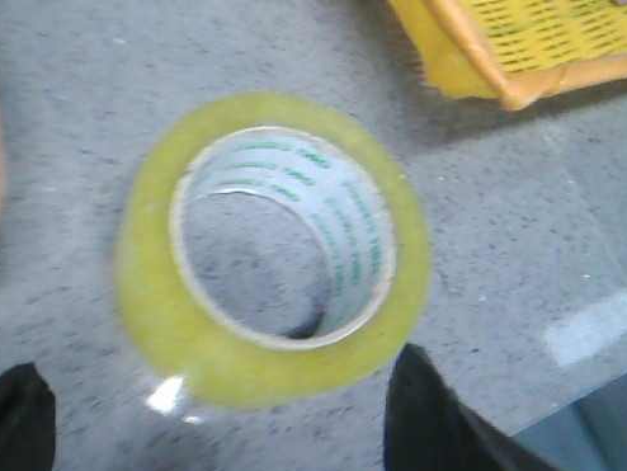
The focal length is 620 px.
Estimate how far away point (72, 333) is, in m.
0.23
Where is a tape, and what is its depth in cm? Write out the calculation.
Position in the image: (283, 149)
Edges: (224, 98), (308, 393)
Size in the image = √((308 − 224)² + (393 − 98)²) = 307 px
Actual size ≈ 10.7 cm
Distance = focal length × actual size / size in the image = 620 × 10.7 / 307 = 21.6 cm
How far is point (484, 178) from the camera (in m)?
0.31
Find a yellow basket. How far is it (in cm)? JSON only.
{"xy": [546, 34], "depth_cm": 28.9}
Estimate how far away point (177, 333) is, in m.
0.20
